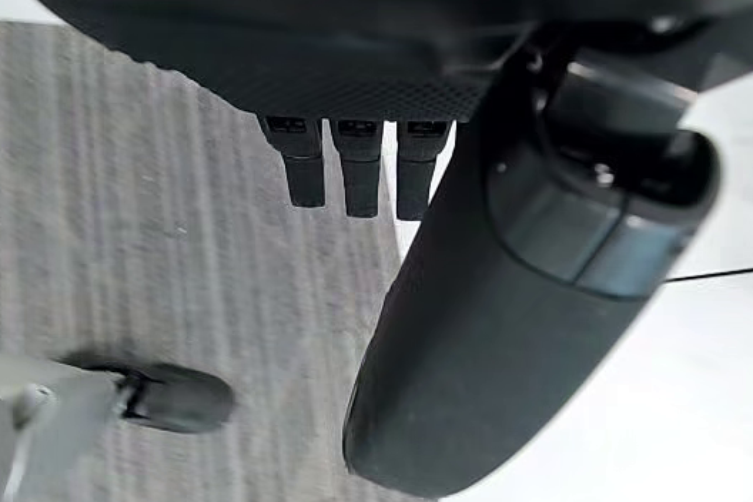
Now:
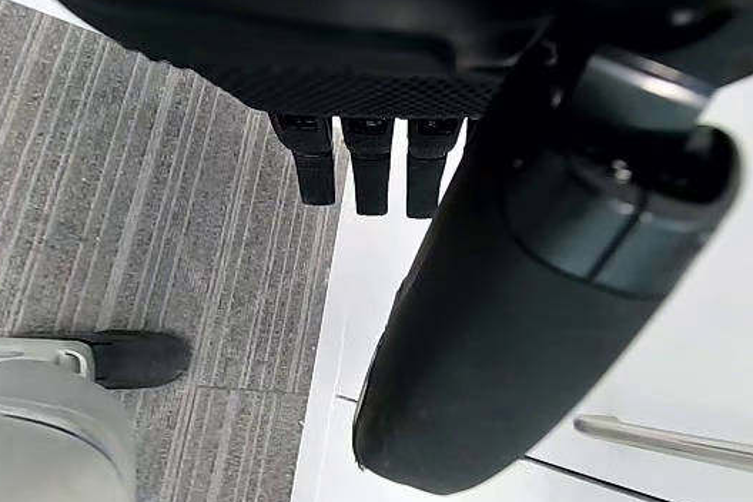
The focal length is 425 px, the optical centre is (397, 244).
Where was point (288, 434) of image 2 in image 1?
hidden
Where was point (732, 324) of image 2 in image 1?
out of view
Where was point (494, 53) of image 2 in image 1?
on the gripper
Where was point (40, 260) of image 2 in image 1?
[138, 263]
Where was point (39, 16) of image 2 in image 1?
[40, 27]
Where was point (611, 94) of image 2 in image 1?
on the gripper
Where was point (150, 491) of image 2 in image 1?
[308, 436]
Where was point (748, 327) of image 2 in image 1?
out of view
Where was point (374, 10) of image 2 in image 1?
moved
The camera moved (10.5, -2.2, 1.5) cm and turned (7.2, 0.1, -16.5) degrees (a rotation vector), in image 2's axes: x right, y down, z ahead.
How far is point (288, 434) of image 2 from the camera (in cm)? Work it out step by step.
Same point in image 1: hidden, so can't triangulate
Depth by eye ≈ 61.1 cm
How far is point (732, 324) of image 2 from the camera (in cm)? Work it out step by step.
Same point in image 1: out of view, so can't triangulate
Depth by eye ≈ 19.0 cm
